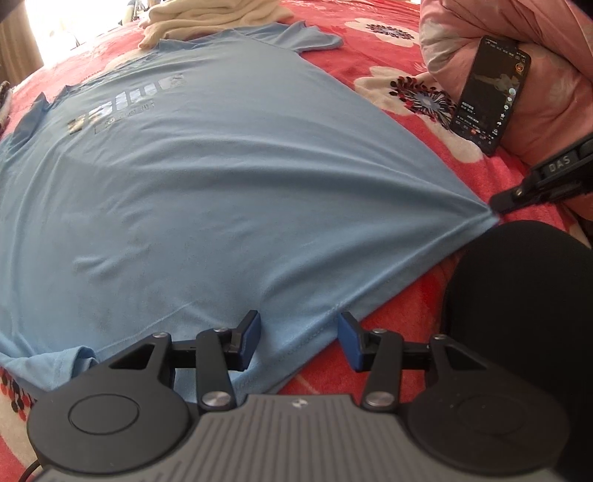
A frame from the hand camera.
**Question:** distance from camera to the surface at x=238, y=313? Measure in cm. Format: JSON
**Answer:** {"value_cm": 16.7}

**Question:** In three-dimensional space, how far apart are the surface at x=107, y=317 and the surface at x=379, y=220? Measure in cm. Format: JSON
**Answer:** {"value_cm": 21.1}

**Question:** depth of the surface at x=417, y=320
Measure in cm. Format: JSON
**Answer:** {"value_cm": 17.8}

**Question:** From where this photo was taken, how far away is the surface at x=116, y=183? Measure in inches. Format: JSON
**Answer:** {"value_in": 7.9}

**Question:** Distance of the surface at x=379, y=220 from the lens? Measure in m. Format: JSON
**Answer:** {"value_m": 0.206}

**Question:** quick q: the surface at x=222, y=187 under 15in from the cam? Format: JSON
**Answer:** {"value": true}

